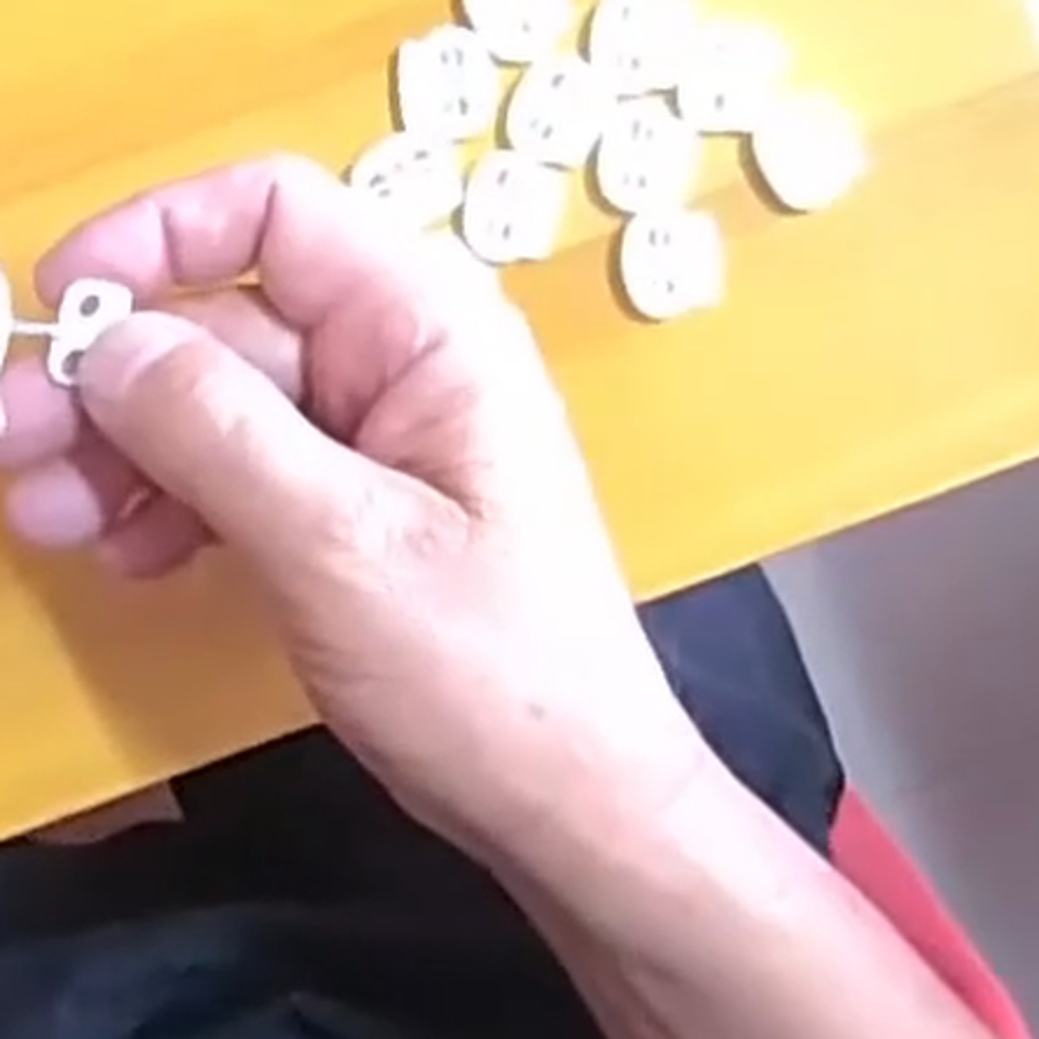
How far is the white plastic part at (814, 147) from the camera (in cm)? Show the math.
Endpoints: (806, 93), (806, 214)
True size: about 2.5 cm
Apparent size = 214 - 93 = 121 px
Focal length: about 1720 px
Depth = focal length * true size / apparent size = 1720 * 2.5 / 121 = 35.5 cm
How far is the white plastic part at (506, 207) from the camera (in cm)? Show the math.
Endpoints: (503, 149), (503, 267)
True size: about 2.4 cm
Apparent size = 267 - 149 = 118 px
Depth = focal length * true size / apparent size = 1720 * 2.4 / 118 = 35.0 cm
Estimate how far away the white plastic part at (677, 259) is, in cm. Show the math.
Endpoints: (669, 211), (669, 321)
True size: about 2.3 cm
Apparent size = 321 - 211 = 110 px
Depth = focal length * true size / apparent size = 1720 * 2.3 / 110 = 36.0 cm
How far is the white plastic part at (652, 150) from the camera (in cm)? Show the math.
Endpoints: (647, 97), (647, 212)
True size: about 2.4 cm
Apparent size = 212 - 97 = 115 px
Depth = focal length * true size / apparent size = 1720 * 2.4 / 115 = 35.9 cm
